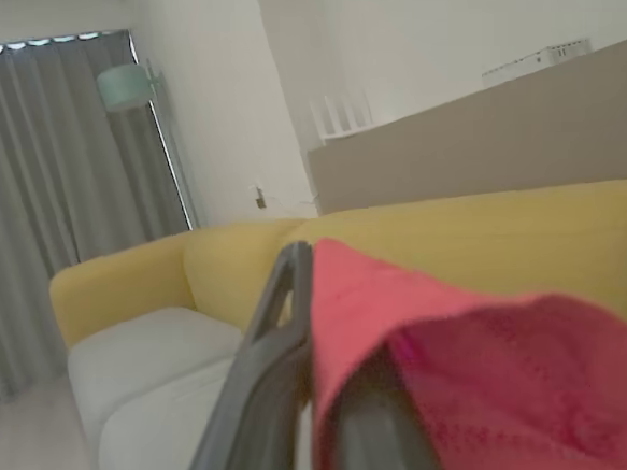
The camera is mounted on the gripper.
Of the point at x=364, y=227 and the point at x=87, y=316, the one nearer the lens is the point at x=364, y=227.
Between the point at x=364, y=227 and the point at x=131, y=264, the distance is 1.75 m.
The point at x=508, y=53 appears at a camera distance of 1.36 m.
The z-distance from the camera to the point at x=33, y=12 is 3.25 m.
Looking through the camera, the point at x=203, y=69 is about 2.54 m away.
